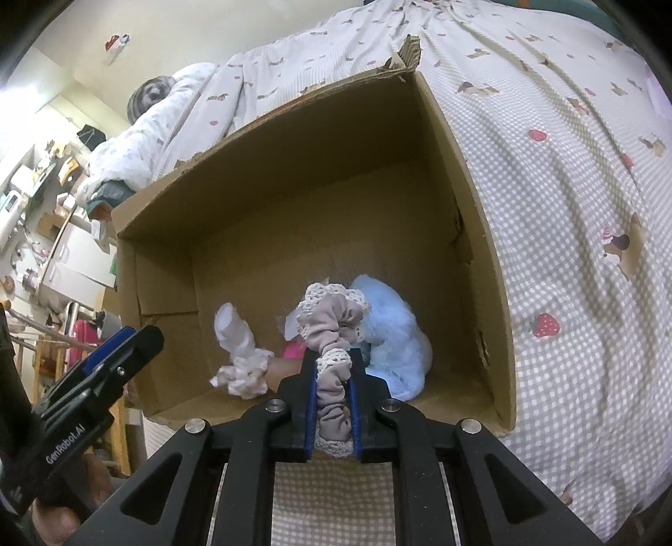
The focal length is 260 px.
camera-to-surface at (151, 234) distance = 21.0 cm
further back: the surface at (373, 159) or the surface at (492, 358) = the surface at (373, 159)
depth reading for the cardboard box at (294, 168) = 17.8 cm
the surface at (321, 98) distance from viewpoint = 10.9 cm
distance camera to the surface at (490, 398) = 11.7 cm
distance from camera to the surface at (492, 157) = 19.9 cm
